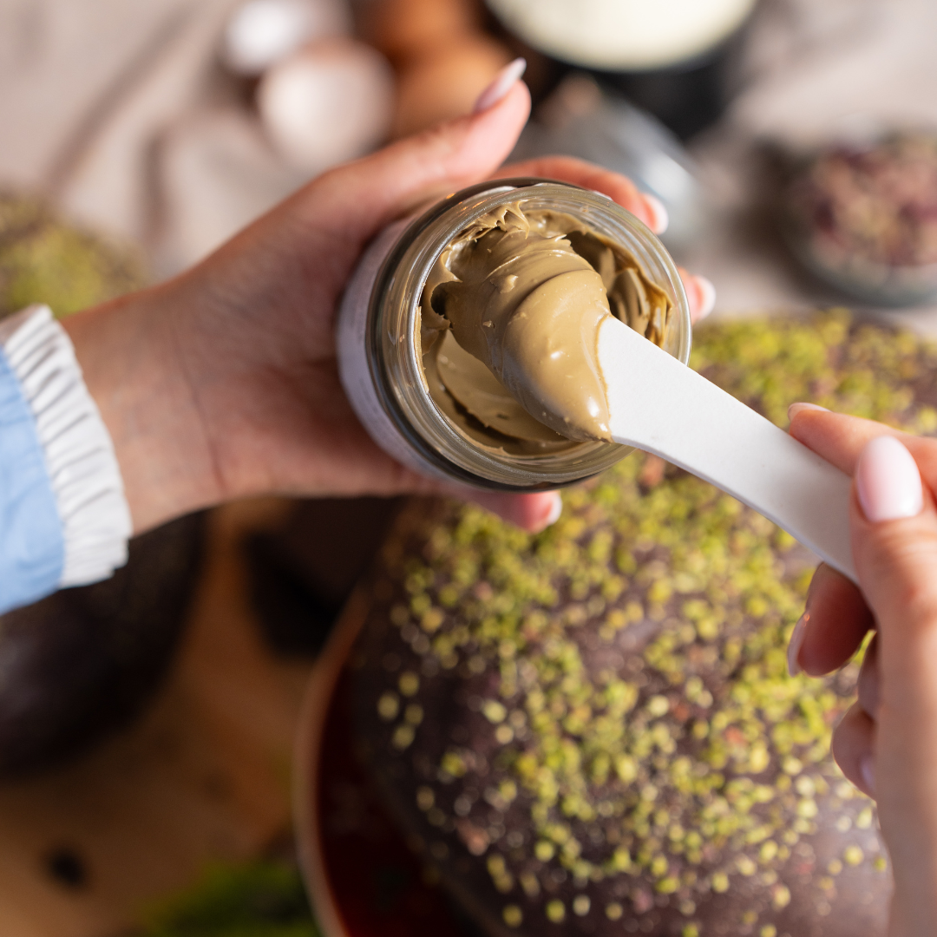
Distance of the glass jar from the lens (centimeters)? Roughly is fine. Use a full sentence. The glass jar has a depth from the camera of 27 cm.
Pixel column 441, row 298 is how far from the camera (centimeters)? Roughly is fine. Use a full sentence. The depth of pixel column 441, row 298 is 28 cm.
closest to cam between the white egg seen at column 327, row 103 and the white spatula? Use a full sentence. Out of the white egg seen at column 327, row 103 and the white spatula, closest to the camera is the white spatula.
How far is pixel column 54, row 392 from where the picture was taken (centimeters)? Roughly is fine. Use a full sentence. The camera's distance to pixel column 54, row 392 comes out to 32 cm.
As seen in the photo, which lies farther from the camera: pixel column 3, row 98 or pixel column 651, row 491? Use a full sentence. Of the two, pixel column 3, row 98 and pixel column 651, row 491, the farther is pixel column 3, row 98.
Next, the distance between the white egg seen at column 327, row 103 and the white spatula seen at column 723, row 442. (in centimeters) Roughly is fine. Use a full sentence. Measured point to point, the white egg seen at column 327, row 103 and the white spatula seen at column 723, row 442 are 32 cm apart.
